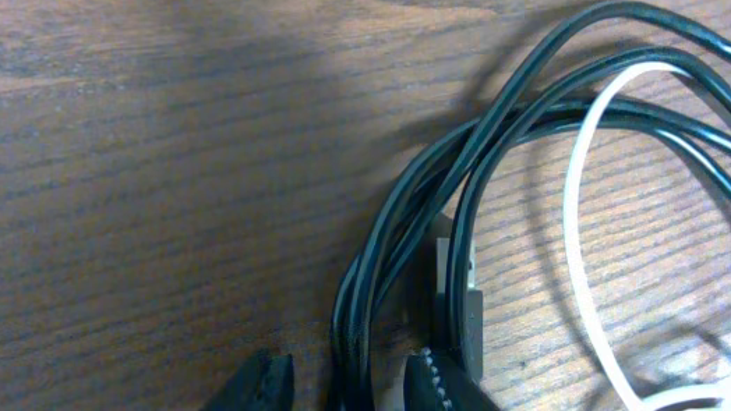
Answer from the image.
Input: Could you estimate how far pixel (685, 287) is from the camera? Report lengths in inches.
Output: approx. 5.3 inches
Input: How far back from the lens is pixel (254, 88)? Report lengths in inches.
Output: approx. 4.1 inches
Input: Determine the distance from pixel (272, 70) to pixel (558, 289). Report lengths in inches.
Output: approx. 3.6 inches
